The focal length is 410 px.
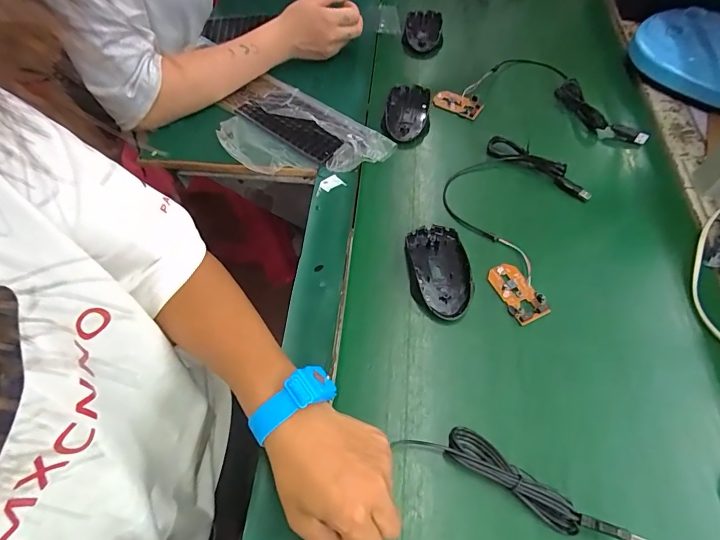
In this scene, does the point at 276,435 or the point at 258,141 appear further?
the point at 258,141

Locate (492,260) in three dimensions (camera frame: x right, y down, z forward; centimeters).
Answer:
(14.8, -1.0, 45.9)

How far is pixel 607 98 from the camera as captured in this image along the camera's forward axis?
66.1cm

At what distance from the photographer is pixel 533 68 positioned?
25.51 inches

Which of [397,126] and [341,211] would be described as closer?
[341,211]

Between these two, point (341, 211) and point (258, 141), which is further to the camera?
point (258, 141)

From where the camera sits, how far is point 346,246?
478 mm

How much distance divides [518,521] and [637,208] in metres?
0.388

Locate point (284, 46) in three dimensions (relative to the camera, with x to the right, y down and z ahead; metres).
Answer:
(-0.117, -0.349, 0.641)

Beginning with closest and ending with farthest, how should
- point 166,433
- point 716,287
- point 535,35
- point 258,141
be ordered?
point 166,433
point 716,287
point 258,141
point 535,35

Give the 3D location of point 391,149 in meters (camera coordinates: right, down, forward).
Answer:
(0.042, -0.157, 0.535)

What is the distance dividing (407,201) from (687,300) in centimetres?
31.7

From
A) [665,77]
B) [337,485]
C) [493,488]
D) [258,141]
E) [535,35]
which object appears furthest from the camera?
[535,35]

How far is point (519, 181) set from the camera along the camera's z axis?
0.525 meters

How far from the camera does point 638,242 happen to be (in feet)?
1.556

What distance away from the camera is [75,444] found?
0.851 feet

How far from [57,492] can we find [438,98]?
603mm

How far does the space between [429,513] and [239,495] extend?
25.5cm

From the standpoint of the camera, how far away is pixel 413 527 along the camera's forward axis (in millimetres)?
335

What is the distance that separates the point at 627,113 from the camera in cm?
62.3

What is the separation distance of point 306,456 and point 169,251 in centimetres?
20.8

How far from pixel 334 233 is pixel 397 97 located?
264mm

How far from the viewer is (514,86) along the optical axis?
0.616 metres
